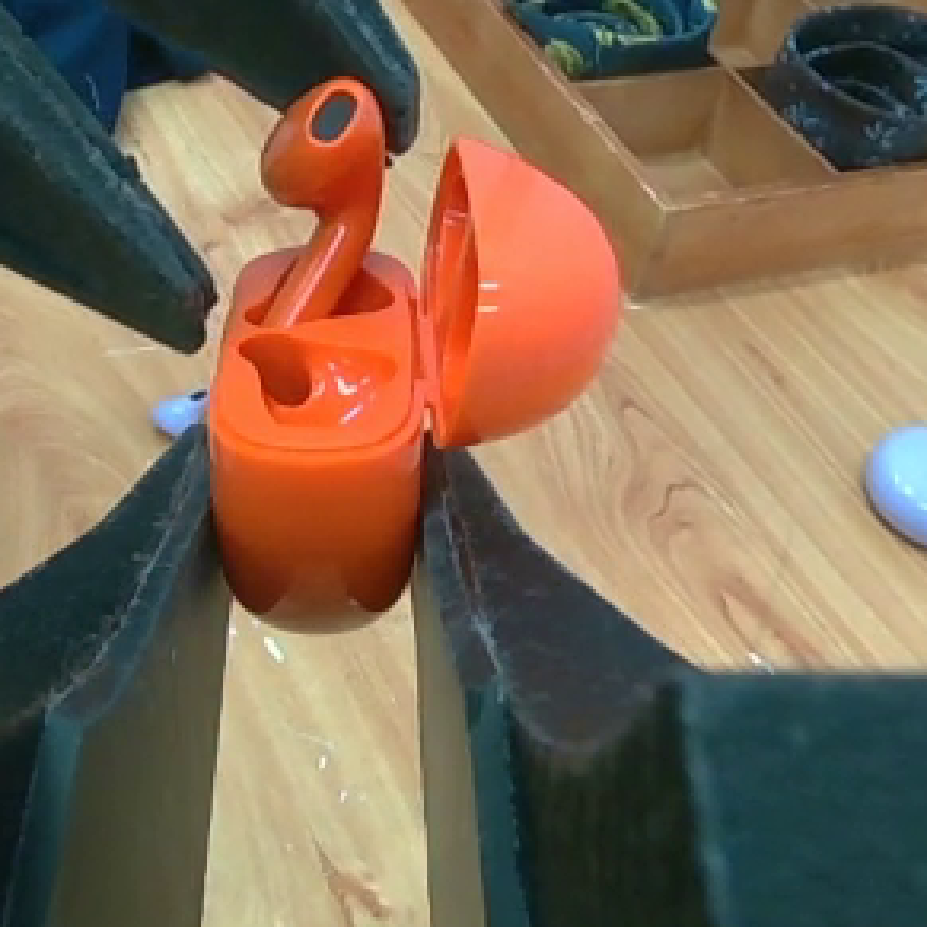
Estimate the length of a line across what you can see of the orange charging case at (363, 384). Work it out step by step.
Real span ≈ 4.7 cm
Endpoints: (221, 546), (546, 179)
Span in pixels = √((546 − 221)² + (546 − 179)²) = 490 px
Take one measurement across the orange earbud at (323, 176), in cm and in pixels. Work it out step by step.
Real span ≈ 2.4 cm
Endpoints: (323, 87), (323, 316)
Span in pixels = 316 − 87 = 229 px
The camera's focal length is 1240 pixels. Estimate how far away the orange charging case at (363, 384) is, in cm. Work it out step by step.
Distance from the camera = focal length × real span / span in pixels = 1240 × 4.7 / 490 = 11.9 cm
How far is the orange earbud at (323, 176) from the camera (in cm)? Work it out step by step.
Distance from the camera = focal length × real span / span in pixels = 1240 × 2.4 / 229 = 13.0 cm
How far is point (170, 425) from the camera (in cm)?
41.8
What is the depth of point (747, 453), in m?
0.453
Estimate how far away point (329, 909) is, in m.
0.313
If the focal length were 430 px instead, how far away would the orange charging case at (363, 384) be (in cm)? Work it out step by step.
Distance from the camera = focal length × real span / span in pixels = 430 × 4.7 / 490 = 4.1 cm
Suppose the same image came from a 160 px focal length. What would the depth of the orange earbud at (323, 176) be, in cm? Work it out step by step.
Distance from the camera = focal length × real span / span in pixels = 160 × 2.4 / 229 = 1.7 cm
